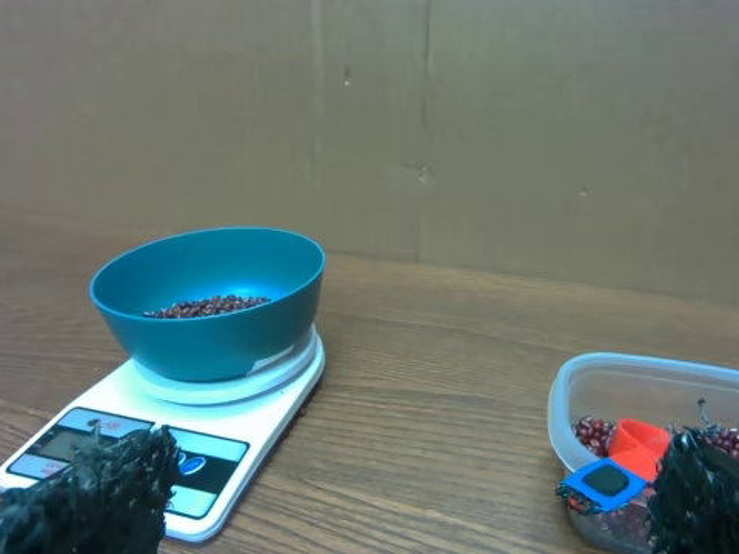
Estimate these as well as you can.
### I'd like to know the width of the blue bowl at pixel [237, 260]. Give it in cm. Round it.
15cm

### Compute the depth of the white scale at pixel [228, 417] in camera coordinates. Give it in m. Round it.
0.35m

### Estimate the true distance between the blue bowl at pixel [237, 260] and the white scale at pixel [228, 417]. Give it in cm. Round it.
16cm

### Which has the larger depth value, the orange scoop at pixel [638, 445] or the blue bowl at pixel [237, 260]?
the blue bowl

